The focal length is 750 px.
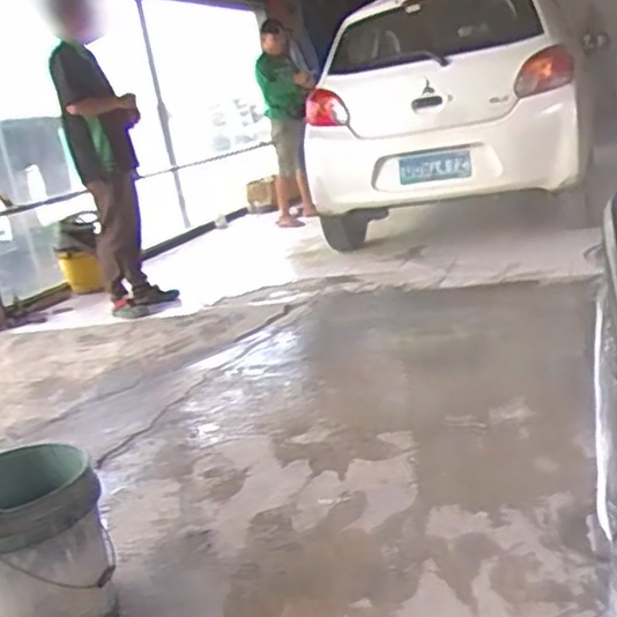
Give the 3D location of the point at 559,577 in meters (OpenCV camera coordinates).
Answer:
(0.461, 0.493, 1.358)

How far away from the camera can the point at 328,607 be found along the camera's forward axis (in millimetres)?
1377

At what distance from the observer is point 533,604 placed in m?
1.299

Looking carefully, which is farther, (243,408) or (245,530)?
(243,408)

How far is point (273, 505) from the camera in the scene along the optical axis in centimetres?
171.3

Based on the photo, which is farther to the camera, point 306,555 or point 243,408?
point 243,408

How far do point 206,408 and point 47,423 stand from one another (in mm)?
786

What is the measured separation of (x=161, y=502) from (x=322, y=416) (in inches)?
20.65

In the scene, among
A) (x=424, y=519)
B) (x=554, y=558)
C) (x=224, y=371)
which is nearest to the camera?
(x=554, y=558)

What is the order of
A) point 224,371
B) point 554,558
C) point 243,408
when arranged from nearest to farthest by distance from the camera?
1. point 554,558
2. point 243,408
3. point 224,371

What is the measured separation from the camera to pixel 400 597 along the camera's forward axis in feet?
4.518

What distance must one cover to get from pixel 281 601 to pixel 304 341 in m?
1.351

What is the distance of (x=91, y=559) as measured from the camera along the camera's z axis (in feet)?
4.396

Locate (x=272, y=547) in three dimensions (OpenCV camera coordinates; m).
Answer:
(-0.077, 0.503, 1.566)

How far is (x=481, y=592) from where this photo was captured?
1354mm

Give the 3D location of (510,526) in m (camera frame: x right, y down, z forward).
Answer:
(0.418, 0.452, 1.539)

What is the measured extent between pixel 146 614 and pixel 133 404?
1.207 meters

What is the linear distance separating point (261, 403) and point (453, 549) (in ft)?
2.915

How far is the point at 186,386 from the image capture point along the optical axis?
244.7cm

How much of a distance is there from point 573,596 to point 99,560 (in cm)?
84.6

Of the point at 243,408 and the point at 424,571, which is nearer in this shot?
the point at 424,571

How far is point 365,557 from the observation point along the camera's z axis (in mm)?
1508

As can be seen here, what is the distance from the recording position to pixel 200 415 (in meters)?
2.228
